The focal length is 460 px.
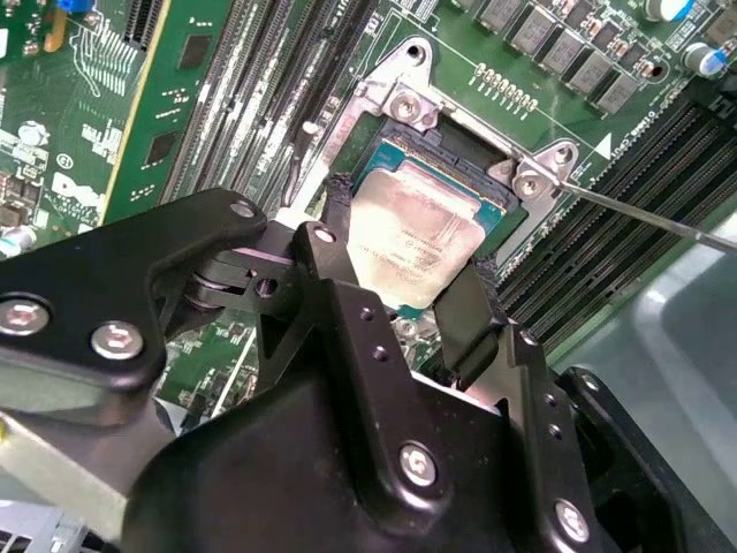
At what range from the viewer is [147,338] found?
0.211 feet

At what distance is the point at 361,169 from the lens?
5.66 inches

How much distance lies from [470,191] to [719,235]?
0.090 m

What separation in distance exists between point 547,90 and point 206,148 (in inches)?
4.12

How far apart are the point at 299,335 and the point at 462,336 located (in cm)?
6.0

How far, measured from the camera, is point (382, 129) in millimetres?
136

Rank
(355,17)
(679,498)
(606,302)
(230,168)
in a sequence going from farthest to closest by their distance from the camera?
(606,302)
(230,168)
(355,17)
(679,498)

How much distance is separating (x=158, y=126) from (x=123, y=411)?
88 millimetres

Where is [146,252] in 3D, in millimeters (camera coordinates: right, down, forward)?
(-38, -4, 78)

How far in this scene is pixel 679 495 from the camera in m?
0.087

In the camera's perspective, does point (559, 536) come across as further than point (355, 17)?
No

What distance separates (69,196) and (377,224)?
0.110 meters

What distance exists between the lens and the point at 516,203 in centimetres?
14.9

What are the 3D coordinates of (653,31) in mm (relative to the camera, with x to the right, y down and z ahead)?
(78, -66, 123)

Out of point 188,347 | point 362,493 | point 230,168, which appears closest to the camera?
point 362,493

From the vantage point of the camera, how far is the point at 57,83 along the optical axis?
0.450 ft

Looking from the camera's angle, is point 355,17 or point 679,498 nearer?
point 679,498

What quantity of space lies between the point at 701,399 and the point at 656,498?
71 mm

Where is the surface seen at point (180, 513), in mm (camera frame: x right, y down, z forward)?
(-20, 26, 49)

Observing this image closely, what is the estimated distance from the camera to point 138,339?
2.50 inches

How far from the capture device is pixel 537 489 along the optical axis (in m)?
0.070

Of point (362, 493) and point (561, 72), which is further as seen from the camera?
point (561, 72)

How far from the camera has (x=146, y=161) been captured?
4.99 inches
